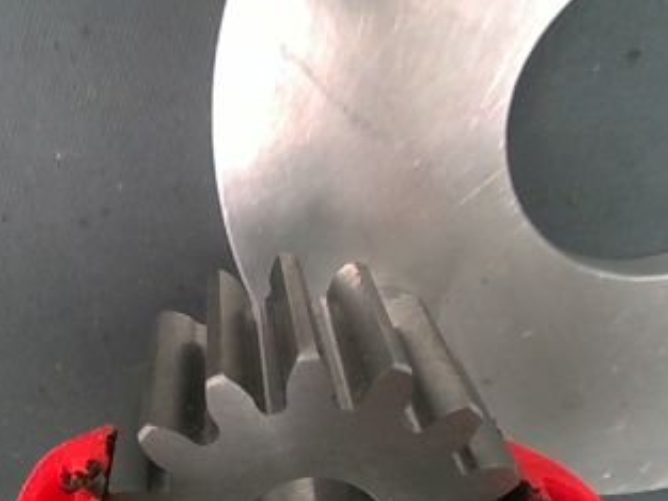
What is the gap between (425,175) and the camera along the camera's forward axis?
131 millimetres

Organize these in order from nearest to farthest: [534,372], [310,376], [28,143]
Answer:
[310,376]
[28,143]
[534,372]

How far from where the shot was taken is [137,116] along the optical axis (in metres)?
0.127

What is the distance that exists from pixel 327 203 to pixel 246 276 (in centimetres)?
1.7

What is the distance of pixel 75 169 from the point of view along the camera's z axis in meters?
0.129

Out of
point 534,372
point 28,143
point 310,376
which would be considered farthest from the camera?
point 534,372

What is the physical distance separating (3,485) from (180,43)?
88mm

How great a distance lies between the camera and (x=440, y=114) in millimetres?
128

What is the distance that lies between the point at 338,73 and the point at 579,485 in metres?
0.065

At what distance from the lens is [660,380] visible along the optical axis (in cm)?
15.2

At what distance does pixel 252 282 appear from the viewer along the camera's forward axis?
0.133 m

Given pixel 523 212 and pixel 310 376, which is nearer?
pixel 310 376

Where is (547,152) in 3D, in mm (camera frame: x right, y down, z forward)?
(34, -16, 140)

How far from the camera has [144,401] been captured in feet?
0.270

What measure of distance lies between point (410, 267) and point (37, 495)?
0.243 feet

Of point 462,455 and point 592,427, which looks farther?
point 592,427

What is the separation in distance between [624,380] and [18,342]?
105mm

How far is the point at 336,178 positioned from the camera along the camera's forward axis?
0.129 m

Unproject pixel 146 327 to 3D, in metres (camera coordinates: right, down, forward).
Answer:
(-0.032, 0.013, 0.141)

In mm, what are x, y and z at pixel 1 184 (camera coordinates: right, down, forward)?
(-53, -11, 127)

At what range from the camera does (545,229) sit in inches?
5.68

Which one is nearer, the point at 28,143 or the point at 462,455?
the point at 462,455

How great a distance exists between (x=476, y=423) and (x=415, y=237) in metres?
0.056
